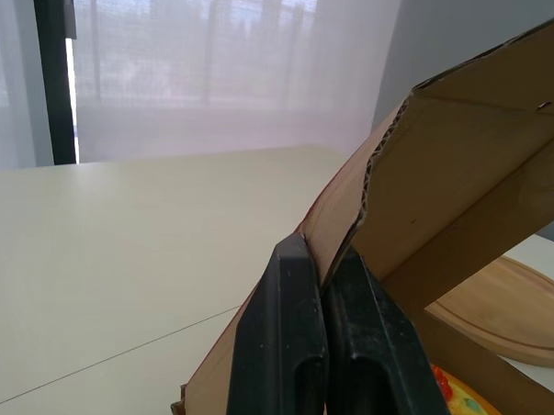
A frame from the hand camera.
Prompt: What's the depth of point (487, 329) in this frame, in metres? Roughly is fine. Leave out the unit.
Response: 0.33

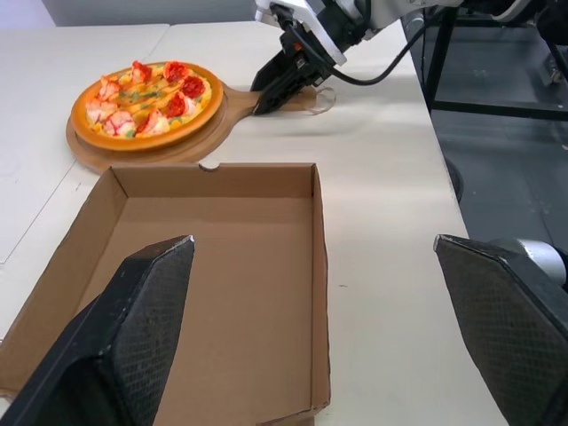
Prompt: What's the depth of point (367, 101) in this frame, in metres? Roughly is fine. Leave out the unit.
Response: 0.42

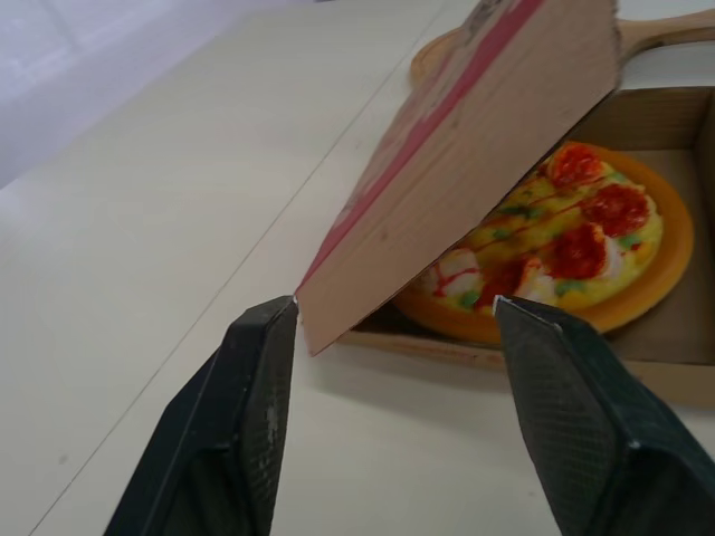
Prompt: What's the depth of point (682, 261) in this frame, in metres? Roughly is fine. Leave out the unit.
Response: 0.21

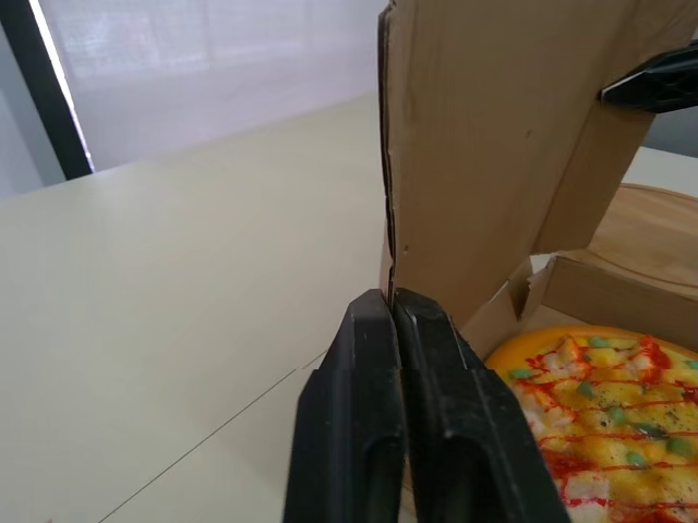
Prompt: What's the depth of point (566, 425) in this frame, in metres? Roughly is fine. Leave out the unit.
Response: 0.21

